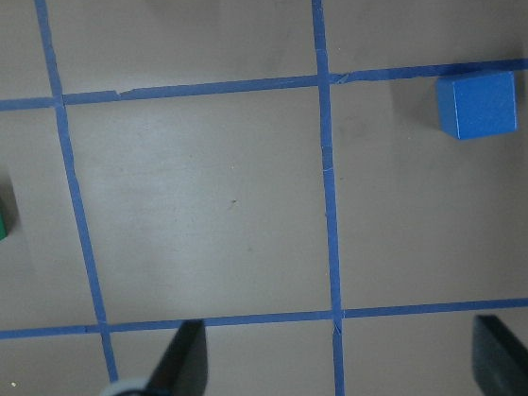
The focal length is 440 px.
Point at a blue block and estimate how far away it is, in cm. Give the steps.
Position in the image: (477, 102)
Endpoints: (438, 109), (515, 100)
Span in the image = √((515 − 438)² + (109 − 100)²) = 78 px
Actual span ≈ 6.3 cm
Distance from the camera = focal length × actual span ÷ span in the image = 440 × 6.3 ÷ 78 = 35.5 cm
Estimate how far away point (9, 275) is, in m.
0.445
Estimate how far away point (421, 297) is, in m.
0.446
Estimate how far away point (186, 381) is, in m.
0.121
